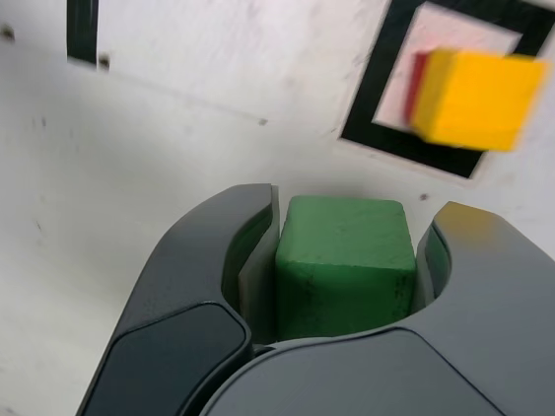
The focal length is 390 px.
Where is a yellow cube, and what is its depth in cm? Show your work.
Location: (475, 96)
Edges: (417, 91), (529, 106)
Size in the image = sqrt((529 - 417)^2 + (106 - 91)^2) = 113 px
True size ≈ 6.0 cm
Depth = focal length * true size / size in the image = 390 * 6.0 / 113 = 20.7 cm
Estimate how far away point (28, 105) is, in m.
0.264
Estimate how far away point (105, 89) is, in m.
0.254
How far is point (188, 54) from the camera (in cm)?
23.8
